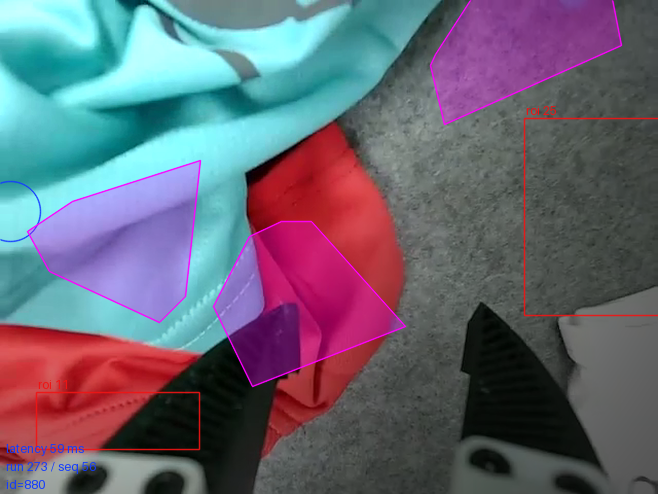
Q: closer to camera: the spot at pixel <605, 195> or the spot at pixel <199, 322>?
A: The spot at pixel <199, 322>
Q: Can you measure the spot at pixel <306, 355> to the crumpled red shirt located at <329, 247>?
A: 3.8 cm
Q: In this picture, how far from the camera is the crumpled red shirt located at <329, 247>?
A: 16.4 cm
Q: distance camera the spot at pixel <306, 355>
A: 15.3 cm
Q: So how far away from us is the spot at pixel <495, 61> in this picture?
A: 15.2 cm
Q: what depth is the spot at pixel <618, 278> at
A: 18.8 cm
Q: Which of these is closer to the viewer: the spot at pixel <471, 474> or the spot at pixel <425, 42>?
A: The spot at pixel <471, 474>
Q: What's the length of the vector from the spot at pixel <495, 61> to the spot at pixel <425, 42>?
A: 2.4 cm
